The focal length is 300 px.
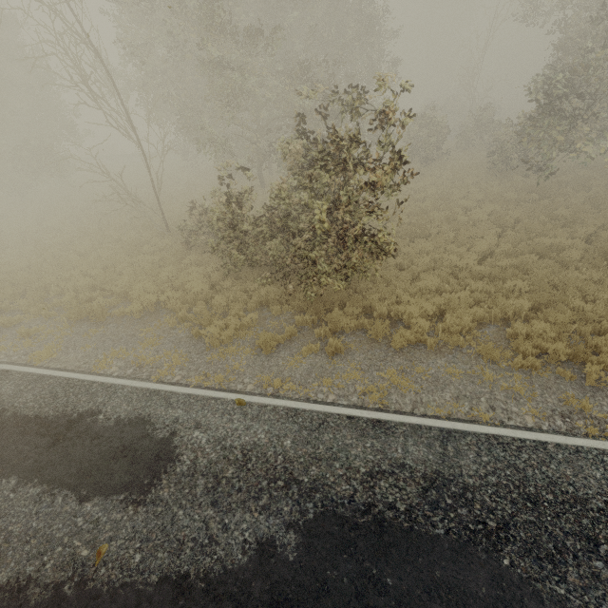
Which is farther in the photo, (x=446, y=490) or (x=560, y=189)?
(x=560, y=189)

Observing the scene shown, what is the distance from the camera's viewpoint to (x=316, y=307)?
9.22 meters

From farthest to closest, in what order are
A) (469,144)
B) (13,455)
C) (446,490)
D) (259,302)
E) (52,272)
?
(469,144), (52,272), (259,302), (13,455), (446,490)

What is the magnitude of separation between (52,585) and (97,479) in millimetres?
1494

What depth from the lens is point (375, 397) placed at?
6.71 metres

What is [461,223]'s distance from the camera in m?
13.2

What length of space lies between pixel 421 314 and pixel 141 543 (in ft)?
25.8

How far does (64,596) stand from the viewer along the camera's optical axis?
4293mm

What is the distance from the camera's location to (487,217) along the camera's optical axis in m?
14.1

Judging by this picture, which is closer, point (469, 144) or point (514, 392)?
point (514, 392)

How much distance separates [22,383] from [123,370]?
99.6 inches

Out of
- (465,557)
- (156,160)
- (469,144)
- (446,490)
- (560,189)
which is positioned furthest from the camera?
(156,160)

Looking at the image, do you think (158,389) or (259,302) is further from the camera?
(259,302)

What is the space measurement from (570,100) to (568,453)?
15.5 meters

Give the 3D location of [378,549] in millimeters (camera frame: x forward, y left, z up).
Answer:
(4430, -1087, -3578)

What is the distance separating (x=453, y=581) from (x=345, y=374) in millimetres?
3959

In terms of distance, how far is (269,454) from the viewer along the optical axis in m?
5.77

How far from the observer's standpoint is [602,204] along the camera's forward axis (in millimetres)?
14500

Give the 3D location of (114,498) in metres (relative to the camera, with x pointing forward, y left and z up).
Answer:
(5.32, 3.32, -3.40)

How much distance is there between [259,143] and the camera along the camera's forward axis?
19.8 metres

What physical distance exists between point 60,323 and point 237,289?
608cm

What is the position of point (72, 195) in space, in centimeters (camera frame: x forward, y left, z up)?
(2466, 1876, 882)
